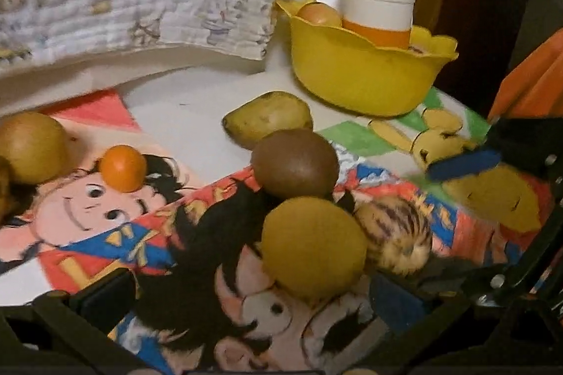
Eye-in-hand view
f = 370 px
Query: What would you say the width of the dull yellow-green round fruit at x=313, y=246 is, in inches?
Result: 2.4
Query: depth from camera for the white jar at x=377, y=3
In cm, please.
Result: 33.0
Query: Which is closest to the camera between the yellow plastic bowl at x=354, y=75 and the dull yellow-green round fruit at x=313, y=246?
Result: dull yellow-green round fruit
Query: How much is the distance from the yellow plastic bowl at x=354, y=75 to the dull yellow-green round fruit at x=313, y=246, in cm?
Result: 23.1
